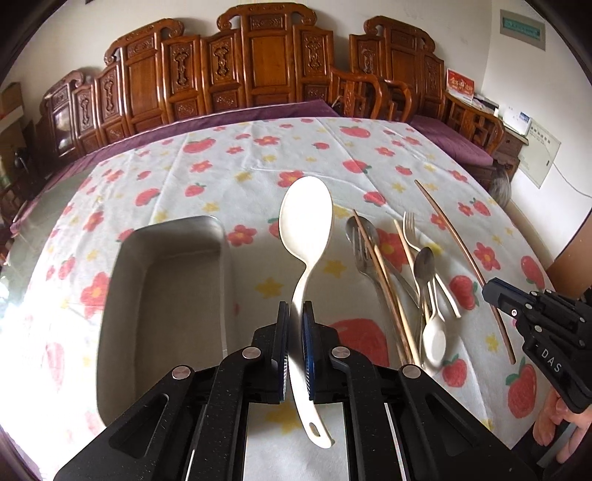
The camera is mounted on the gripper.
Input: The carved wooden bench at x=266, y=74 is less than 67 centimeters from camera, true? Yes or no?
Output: No
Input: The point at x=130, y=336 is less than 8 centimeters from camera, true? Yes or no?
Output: No
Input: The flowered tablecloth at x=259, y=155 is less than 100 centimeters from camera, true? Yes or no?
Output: Yes
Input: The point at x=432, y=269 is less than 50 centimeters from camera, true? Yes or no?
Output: Yes
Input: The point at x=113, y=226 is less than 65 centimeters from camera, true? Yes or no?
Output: Yes
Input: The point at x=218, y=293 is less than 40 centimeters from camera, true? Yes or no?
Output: Yes
